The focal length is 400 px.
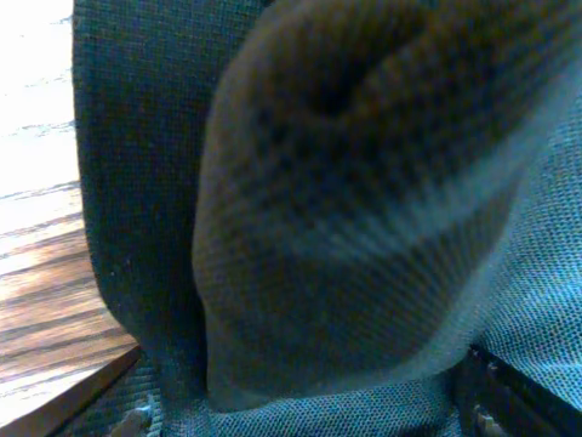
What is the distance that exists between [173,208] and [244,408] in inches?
2.00

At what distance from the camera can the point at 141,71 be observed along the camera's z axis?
71 mm

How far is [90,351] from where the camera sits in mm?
96

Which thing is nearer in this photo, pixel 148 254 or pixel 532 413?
pixel 532 413

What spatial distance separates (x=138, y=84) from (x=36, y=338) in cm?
6.3

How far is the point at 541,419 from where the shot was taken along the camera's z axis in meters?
0.060

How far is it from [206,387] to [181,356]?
0.036 ft

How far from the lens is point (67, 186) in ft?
0.275

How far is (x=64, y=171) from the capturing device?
8.3 centimetres

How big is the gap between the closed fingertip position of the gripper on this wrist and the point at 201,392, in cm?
2.7

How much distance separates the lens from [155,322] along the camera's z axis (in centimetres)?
8.7

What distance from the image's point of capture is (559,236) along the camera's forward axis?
75 millimetres

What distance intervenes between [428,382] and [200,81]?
3.21 inches

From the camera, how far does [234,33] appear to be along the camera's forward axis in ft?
0.227

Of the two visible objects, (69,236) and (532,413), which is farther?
(69,236)

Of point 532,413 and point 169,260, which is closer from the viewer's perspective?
point 532,413

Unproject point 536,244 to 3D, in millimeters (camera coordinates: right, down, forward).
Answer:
(50, 5, 76)

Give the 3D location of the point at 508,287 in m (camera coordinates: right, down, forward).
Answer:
(0.046, 0.014, 0.079)

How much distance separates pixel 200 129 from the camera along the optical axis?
0.247 feet

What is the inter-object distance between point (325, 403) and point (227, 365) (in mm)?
27

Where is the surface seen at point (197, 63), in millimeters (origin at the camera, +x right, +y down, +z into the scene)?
(-17, -27, 71)

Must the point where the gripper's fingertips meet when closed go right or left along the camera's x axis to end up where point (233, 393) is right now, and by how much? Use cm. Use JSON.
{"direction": "left", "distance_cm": 1.8}

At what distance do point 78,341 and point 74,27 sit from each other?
0.222 ft

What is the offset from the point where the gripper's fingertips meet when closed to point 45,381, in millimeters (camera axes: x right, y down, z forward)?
(-64, 5, 2)
